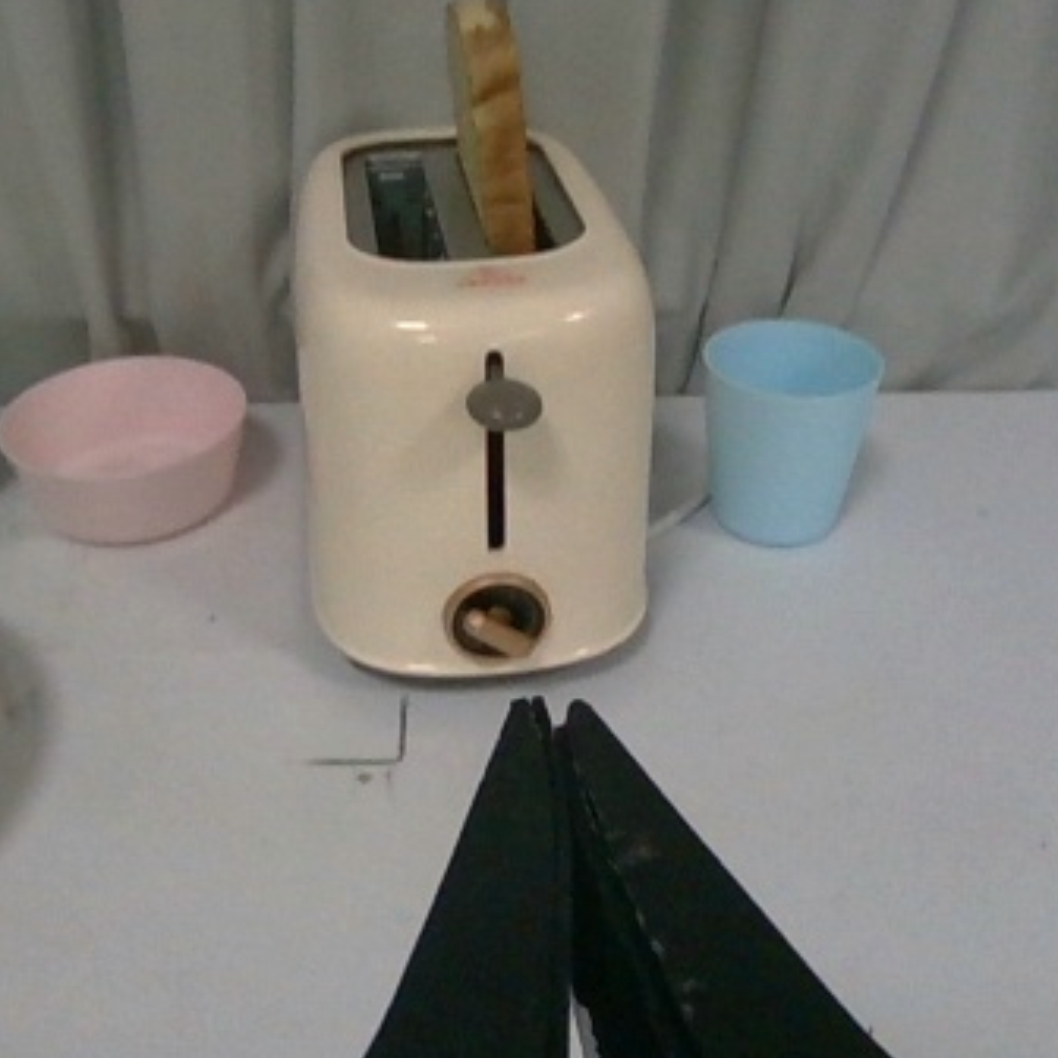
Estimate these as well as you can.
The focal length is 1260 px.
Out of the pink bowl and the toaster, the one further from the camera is the pink bowl.
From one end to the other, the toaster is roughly 18 centimeters.
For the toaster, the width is 12 centimeters.
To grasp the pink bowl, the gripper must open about 11 centimeters.
